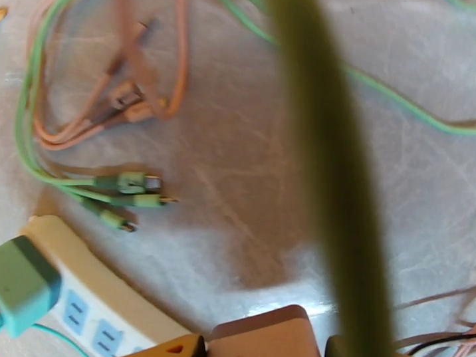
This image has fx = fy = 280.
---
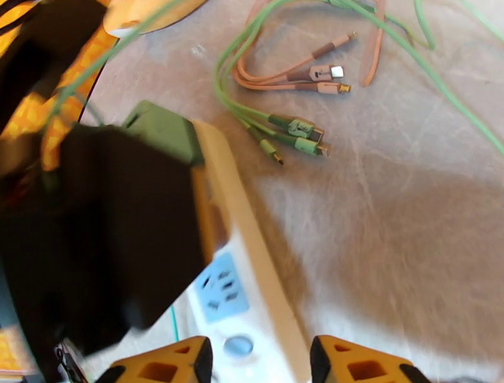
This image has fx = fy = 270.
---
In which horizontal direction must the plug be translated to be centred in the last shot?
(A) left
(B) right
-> B
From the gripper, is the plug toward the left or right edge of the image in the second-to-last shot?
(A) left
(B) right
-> A
